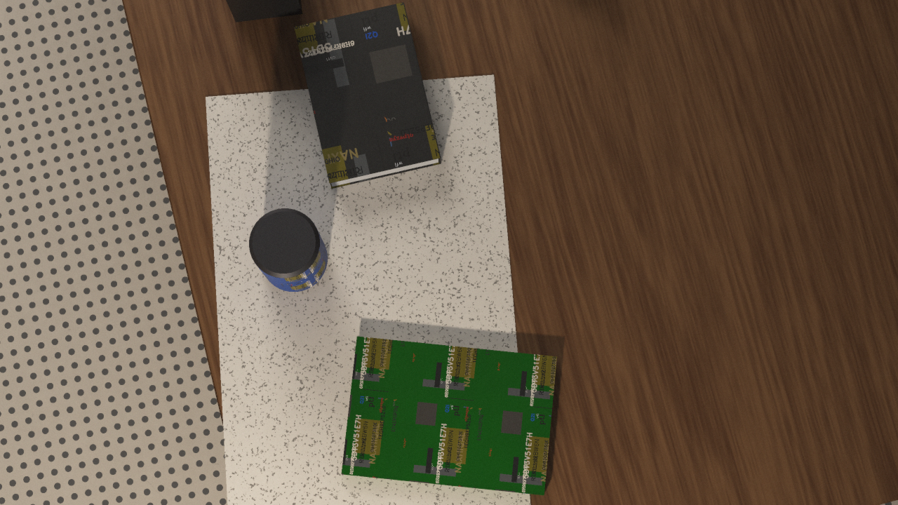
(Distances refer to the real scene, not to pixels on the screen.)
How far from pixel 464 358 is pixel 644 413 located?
205mm

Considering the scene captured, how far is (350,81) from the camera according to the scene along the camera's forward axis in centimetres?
176.4

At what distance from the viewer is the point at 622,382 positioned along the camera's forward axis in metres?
1.737

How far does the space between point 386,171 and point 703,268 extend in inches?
14.44

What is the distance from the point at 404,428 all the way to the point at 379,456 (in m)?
0.041

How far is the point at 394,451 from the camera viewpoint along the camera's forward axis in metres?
1.714

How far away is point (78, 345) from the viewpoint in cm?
239.1

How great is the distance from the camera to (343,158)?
175.0 cm

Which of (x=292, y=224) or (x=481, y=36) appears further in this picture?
(x=481, y=36)

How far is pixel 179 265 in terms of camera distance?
94.91 inches

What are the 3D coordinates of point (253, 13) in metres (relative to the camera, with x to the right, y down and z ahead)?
(-0.220, -0.268, 1.784)

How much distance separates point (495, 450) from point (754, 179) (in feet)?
1.376

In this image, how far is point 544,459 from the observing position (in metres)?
1.711

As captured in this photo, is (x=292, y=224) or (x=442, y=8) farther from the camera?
(x=442, y=8)

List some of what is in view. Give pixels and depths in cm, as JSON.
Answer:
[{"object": "can", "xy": [288, 250], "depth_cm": 165.1}]

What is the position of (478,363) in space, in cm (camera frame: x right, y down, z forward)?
(3.2, 12.1, 172.9)

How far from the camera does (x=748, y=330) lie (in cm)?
174.6

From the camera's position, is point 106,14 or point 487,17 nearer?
point 487,17
